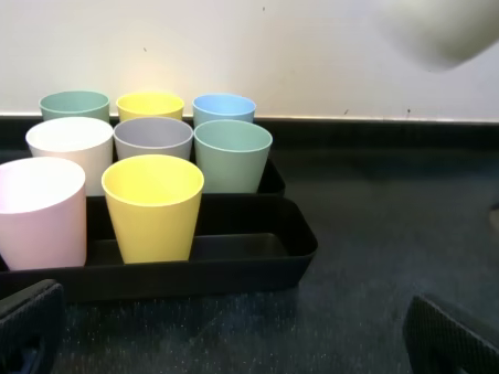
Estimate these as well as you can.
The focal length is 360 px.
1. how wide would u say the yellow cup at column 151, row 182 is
62mm or so.
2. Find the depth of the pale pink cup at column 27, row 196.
Close to 273mm.
